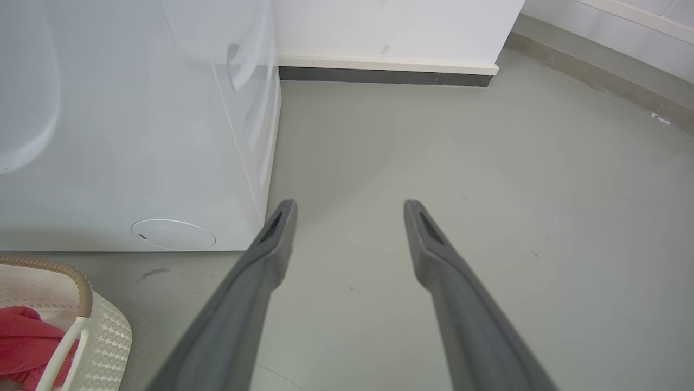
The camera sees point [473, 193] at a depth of 61.2 centimeters.
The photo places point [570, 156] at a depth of 71.6 centimeters.
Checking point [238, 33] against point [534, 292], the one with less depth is point [238, 33].
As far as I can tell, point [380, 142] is 69.5 centimeters from the camera.
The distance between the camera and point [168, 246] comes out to 42.8 centimeters.
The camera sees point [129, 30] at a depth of 17.2 centimeters.
